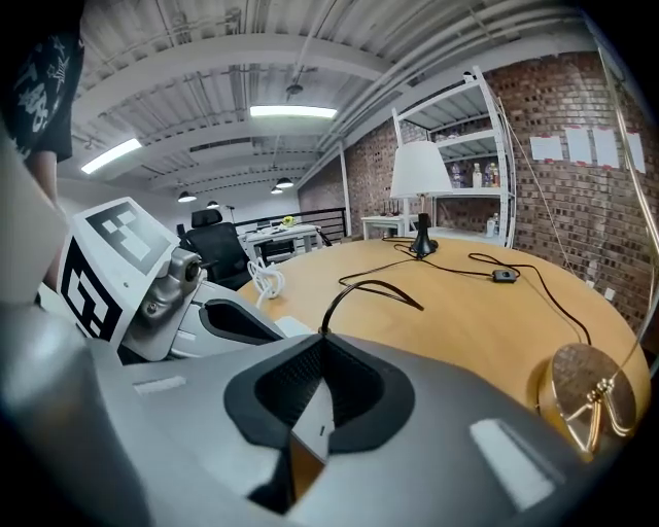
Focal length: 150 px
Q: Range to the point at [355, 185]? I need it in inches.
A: 114.3 in
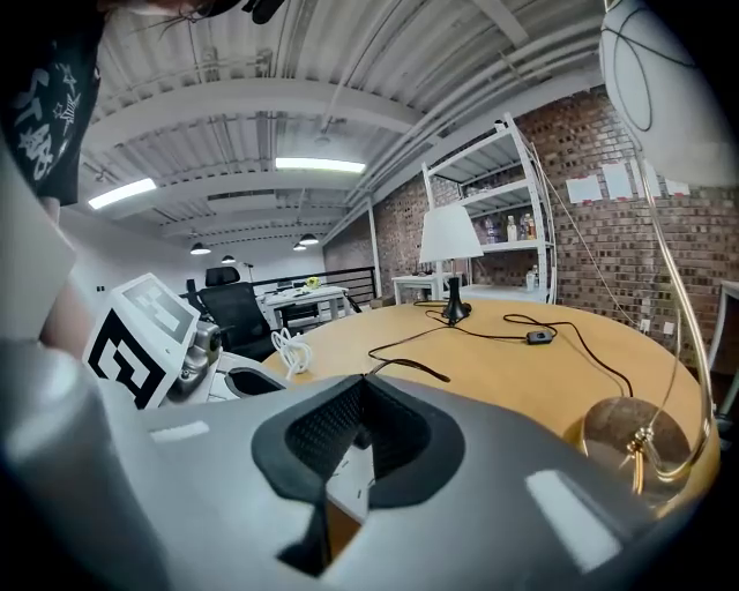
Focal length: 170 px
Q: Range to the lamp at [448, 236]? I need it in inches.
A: 17.9 in
